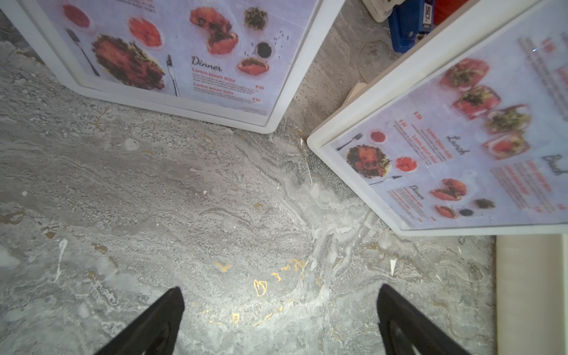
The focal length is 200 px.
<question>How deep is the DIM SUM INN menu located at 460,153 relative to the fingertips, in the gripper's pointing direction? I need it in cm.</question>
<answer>Roughly 7.5 cm.</answer>
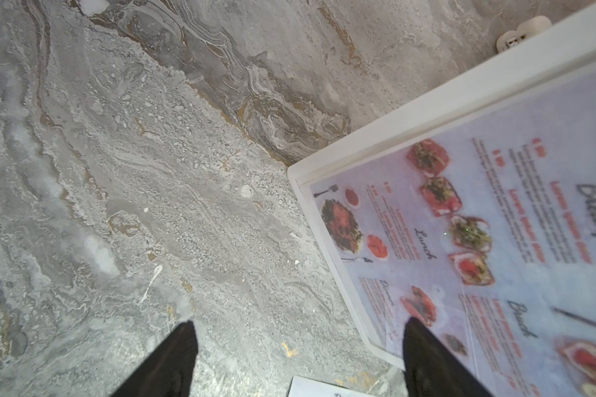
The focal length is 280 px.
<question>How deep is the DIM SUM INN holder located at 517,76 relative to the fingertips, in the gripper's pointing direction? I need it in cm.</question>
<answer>Roughly 3.0 cm.</answer>
